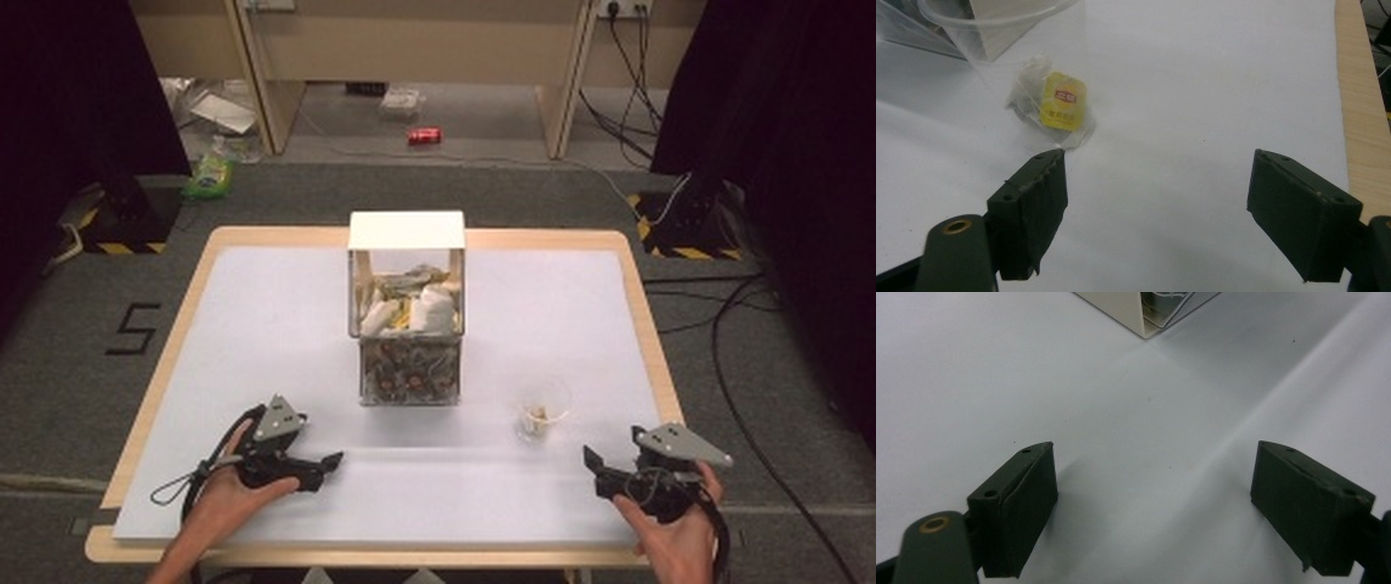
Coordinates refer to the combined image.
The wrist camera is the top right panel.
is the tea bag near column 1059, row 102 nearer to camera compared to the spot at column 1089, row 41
yes

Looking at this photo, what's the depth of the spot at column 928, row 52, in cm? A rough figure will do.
Roughly 25 cm.

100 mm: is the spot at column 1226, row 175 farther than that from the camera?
yes

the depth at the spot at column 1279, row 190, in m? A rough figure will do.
About 0.08 m from the camera.

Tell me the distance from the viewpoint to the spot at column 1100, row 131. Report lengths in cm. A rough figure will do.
18 cm, roughly.

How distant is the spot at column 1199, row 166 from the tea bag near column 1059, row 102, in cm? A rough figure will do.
Estimated: 10 cm.

